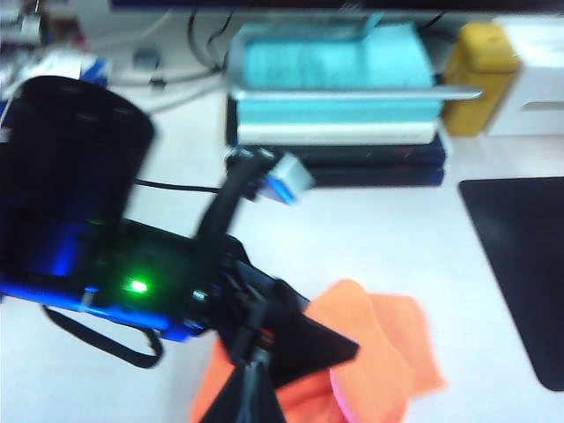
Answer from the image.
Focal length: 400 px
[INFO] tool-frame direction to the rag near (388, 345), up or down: down
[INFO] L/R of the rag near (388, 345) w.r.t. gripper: right
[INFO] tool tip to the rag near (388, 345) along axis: 8.2 inches
